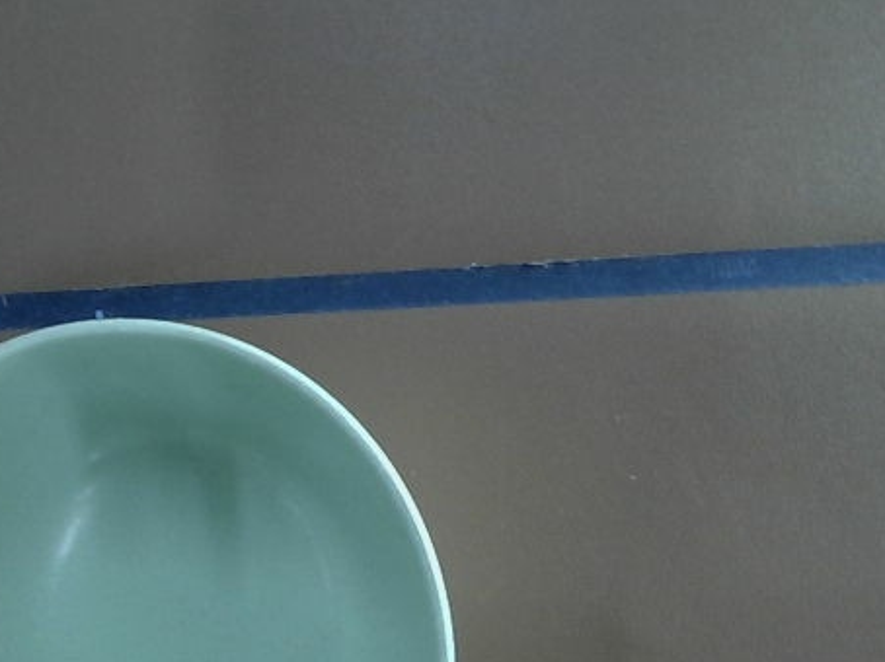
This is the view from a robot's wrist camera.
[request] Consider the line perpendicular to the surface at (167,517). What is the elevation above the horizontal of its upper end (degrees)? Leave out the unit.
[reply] 80
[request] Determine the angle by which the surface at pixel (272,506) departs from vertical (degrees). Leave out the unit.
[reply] 66
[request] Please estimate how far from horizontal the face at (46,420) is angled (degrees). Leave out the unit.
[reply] 57
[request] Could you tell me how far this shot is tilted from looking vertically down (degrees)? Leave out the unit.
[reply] 6
